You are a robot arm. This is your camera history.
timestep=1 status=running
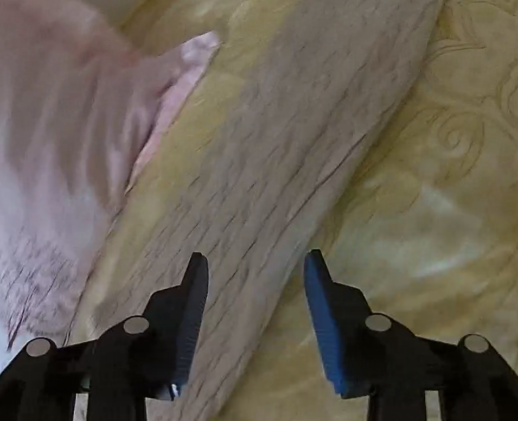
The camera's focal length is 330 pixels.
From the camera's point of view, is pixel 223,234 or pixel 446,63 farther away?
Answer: In terms of distance to the camera, between pixel 446,63 and pixel 223,234 the larger belongs to pixel 223,234.
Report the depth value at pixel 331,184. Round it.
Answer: Pixel 331,184 lies at roughly 0.14 m from the camera.
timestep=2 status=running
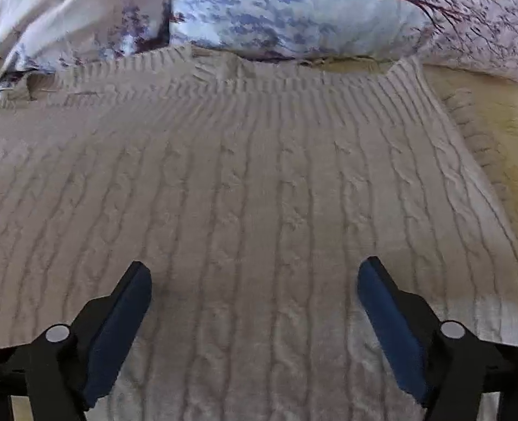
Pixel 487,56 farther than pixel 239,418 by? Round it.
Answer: Relative to the camera, pixel 487,56 is deeper than pixel 239,418 by 0.09 m.
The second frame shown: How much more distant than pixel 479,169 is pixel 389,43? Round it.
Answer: Measured from the camera, pixel 389,43 sits behind pixel 479,169 by 0.05 m.
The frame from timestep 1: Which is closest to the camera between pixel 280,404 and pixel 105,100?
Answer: From the camera's viewpoint, the closer of pixel 280,404 and pixel 105,100 is pixel 280,404.
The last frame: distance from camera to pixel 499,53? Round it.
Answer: The range from the camera to pixel 499,53 is 0.19 m.
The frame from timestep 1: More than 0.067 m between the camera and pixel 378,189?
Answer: Yep.
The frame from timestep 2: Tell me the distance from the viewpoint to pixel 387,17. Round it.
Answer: The picture puts pixel 387,17 at a depth of 0.18 m.
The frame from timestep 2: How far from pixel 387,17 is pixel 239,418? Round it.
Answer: distance from pixel 239,418 to pixel 387,17 is roughly 0.24 m
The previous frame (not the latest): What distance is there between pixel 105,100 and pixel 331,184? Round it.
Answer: Pixel 105,100 and pixel 331,184 are 0.20 m apart.
